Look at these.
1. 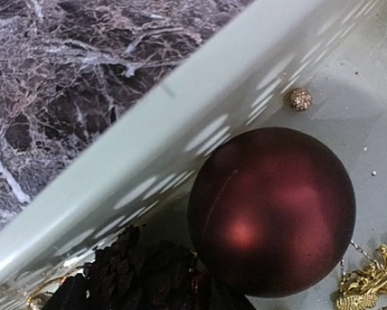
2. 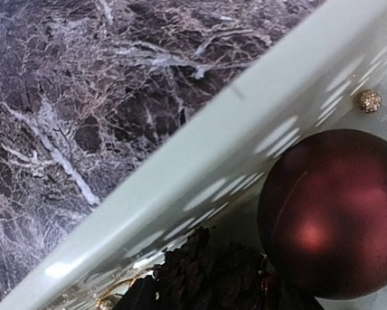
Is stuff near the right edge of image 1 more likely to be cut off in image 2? Yes.
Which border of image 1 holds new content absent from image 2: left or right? Right.
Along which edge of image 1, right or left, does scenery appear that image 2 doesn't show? Right.
